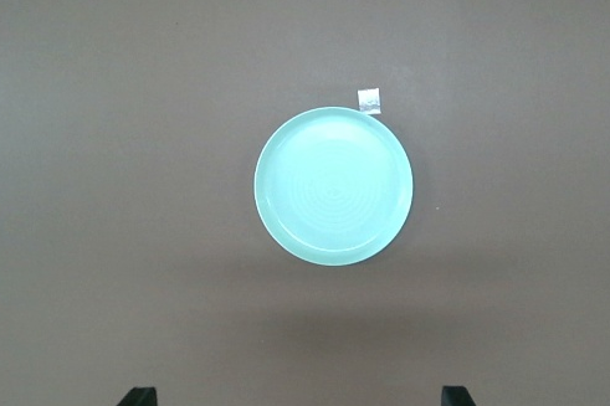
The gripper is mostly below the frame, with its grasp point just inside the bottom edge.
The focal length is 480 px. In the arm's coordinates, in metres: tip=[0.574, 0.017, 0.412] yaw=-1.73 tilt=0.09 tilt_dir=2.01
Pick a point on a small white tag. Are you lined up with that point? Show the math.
Small white tag: pixel (365, 98)
Spot straight below the gripper: (349, 219)
Gap right in the picture ≈ 0.020 m
Gap up in the picture ≈ 0.142 m
Picture right, in the arm's axes = (cos(yaw), sin(yaw)) = (cos(-1.73), sin(-1.73)) = (-0.159, -0.987)
Picture up, in the arm's axes = (-sin(yaw), cos(yaw)) = (0.987, -0.159)
Move = gap right × picture right + gap up × picture up = 0.020 × (-0.159, -0.987) + 0.142 × (0.987, -0.159) = (0.137, -0.042) m
Goal = tip + move = (0.574, 0.017) + (0.137, -0.042) = (0.711, -0.025) m
Length of the move = √(0.137² + (-0.042)²) = 0.143 m
Lined up (within 0.02 m)? 0.143 ≥ 0.02, so no
